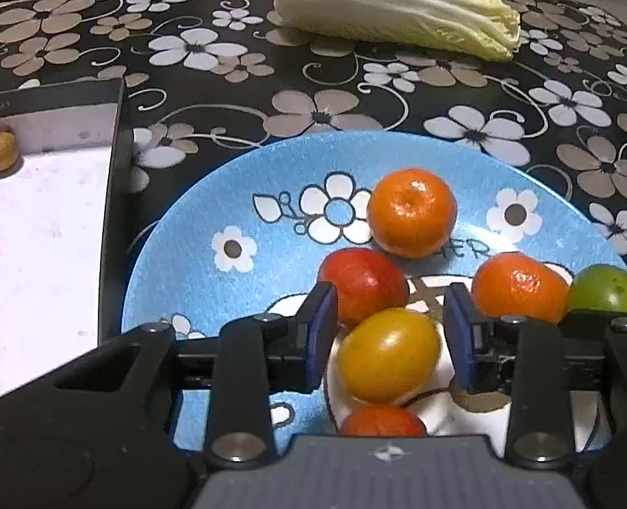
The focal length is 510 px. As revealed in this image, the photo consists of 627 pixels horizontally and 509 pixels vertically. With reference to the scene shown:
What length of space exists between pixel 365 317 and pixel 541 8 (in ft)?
1.66

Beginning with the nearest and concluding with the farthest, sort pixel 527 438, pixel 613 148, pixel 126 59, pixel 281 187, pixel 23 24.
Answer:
pixel 527 438
pixel 281 187
pixel 613 148
pixel 126 59
pixel 23 24

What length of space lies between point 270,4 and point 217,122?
19.8 cm

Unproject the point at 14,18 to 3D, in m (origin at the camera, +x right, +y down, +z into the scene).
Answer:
(-0.302, -0.211, 0.398)

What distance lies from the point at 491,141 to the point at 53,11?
418 mm

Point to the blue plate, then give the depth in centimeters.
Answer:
(228, 219), 22.6 centimeters

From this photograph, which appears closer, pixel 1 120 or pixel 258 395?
pixel 258 395

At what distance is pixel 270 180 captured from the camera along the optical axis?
23.8 centimetres

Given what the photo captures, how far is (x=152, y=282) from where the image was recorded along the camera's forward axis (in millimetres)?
189

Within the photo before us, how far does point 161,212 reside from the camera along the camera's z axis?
0.25m

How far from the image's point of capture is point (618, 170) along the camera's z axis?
11.97 inches

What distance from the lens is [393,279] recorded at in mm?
193

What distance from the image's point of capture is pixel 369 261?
19.5 cm

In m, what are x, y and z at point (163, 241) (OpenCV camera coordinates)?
(-0.060, -0.004, 0.199)

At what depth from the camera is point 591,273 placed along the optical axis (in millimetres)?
159

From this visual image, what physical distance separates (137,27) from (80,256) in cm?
25.6

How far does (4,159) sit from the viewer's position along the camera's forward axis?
0.816 ft

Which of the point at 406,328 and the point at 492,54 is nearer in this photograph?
the point at 406,328
